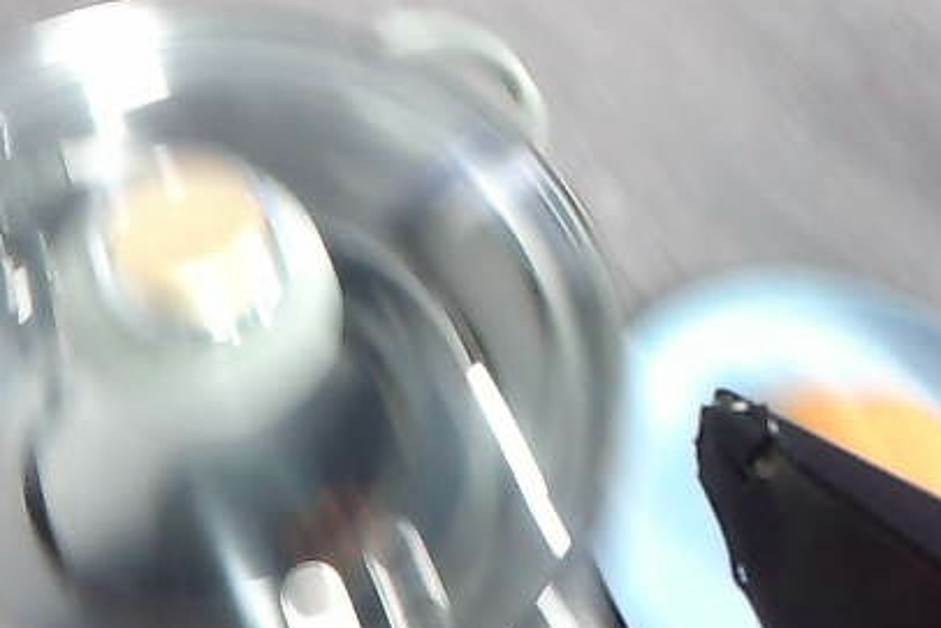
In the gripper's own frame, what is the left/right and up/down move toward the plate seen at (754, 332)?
Right by 17.1 centimeters, then down by 13.1 centimeters
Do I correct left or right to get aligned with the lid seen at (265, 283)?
Left
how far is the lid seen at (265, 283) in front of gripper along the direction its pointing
About 11.4 centimeters
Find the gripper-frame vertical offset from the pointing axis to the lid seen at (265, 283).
Down by 3.1 centimeters
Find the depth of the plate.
About 44.7 centimeters
